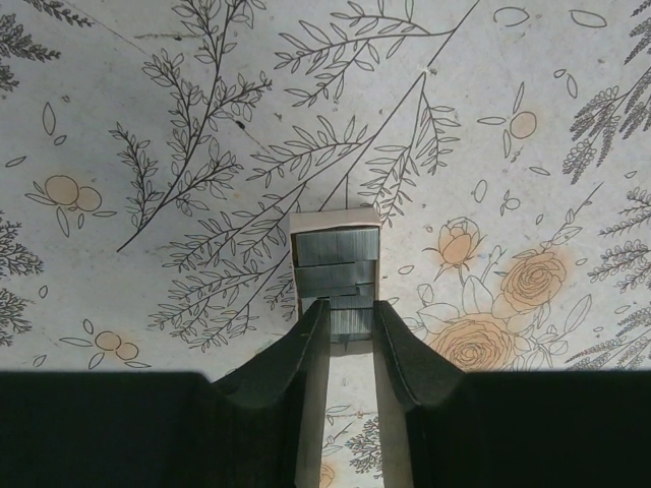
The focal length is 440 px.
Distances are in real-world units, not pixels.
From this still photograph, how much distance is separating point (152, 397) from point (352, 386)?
0.17 metres

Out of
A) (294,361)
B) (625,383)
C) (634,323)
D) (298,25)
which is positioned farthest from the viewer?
(634,323)

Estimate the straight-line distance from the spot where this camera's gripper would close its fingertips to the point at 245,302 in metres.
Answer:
0.04

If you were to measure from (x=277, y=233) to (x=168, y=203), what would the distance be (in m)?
0.04

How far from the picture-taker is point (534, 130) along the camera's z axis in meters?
0.14

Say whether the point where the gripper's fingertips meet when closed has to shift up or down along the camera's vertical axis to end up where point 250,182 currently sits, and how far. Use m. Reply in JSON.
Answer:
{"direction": "up", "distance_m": 0.040}

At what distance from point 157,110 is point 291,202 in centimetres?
4.9

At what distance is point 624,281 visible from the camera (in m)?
0.17

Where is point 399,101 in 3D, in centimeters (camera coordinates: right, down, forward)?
(2.3, -4.5, 13.6)

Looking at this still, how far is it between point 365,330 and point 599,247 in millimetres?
99

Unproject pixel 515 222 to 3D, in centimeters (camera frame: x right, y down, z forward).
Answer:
(7.1, -0.8, 15.8)

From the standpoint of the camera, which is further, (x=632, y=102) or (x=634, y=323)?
(x=634, y=323)

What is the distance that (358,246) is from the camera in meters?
0.14

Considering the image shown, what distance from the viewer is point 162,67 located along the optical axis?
0.422 feet

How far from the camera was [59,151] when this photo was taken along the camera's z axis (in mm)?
138

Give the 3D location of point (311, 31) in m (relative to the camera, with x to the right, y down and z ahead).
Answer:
(-0.004, -0.061, 0.125)

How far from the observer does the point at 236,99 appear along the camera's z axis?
0.13m

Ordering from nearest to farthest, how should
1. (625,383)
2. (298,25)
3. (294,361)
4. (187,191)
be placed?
(625,383), (294,361), (298,25), (187,191)

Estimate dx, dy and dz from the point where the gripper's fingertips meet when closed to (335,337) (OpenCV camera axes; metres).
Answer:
(-0.006, 0.015, 0.016)

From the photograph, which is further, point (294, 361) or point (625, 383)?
point (294, 361)

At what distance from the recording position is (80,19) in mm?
122

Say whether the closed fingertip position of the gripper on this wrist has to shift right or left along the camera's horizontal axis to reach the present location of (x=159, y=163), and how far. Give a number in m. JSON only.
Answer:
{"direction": "left", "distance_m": 0.062}

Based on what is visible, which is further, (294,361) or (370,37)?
(370,37)

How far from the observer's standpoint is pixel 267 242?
0.513 ft

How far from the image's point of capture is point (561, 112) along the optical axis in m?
0.14

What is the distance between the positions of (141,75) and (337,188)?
0.07 m

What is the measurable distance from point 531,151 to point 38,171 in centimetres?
15.9
